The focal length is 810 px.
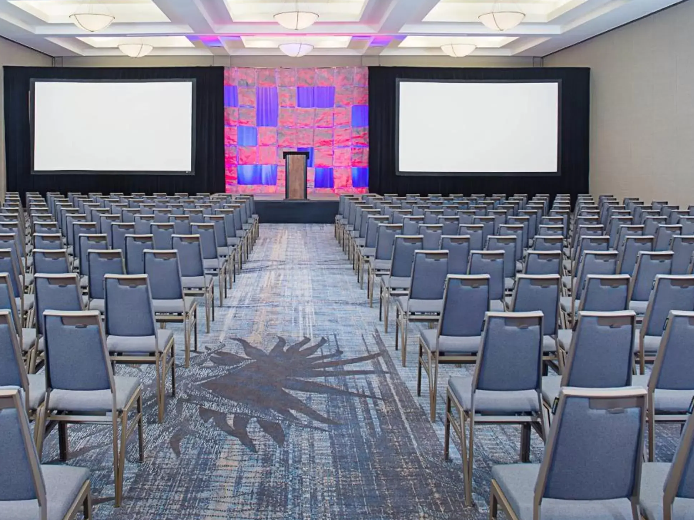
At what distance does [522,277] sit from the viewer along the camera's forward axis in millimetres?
5107

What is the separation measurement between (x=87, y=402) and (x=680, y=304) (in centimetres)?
370

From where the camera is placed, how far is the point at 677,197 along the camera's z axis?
16750mm

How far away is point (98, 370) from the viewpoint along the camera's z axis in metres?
3.81

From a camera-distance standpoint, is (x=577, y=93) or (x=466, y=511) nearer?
(x=466, y=511)

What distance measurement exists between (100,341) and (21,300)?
248 cm

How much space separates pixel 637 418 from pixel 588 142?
792 inches

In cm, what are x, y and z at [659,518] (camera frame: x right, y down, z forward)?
(100, 83, 266)

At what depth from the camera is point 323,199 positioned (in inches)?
818

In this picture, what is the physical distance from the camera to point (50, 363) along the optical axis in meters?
3.83

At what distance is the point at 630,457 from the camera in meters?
2.59

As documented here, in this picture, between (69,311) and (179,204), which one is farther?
(179,204)

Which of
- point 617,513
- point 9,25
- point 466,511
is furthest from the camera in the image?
point 9,25

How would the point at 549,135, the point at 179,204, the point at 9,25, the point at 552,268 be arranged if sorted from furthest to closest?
the point at 549,135 > the point at 9,25 > the point at 179,204 > the point at 552,268

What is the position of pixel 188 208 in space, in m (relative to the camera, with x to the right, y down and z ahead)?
(-2.51, -0.81, 12.74)

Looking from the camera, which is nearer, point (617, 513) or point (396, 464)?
point (617, 513)

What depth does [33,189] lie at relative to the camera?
68.1ft

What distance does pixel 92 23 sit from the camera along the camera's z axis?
15498mm

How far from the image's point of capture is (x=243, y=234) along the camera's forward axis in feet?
40.0

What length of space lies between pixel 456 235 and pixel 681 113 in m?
10.1

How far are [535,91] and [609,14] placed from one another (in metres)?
3.82

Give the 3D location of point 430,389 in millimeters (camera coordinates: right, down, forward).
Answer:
(526, 820, 5166)

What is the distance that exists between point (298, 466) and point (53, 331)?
1415 millimetres
